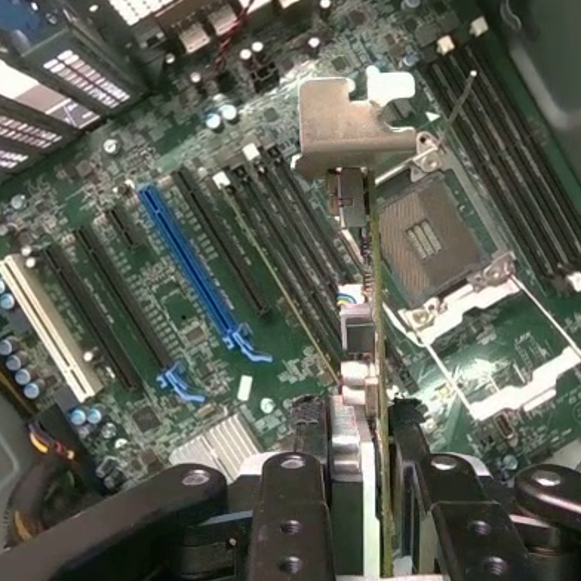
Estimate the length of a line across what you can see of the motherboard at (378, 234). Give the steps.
Real size ≈ 30.6 cm
Opposite edges: (71, 421), (549, 132)
Apparent size = √((549 - 71)² + (421 - 132)²) = 559 px
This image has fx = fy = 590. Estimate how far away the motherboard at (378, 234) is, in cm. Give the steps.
Depth = focal length · real size / apparent size = 590 · 30.6 / 559 = 32.3 cm
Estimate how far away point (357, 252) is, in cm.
31.7
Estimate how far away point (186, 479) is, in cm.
10.2
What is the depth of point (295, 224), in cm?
31.6
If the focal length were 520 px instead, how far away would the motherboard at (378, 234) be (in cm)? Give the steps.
Depth = focal length · real size / apparent size = 520 · 30.6 / 559 = 28.5 cm
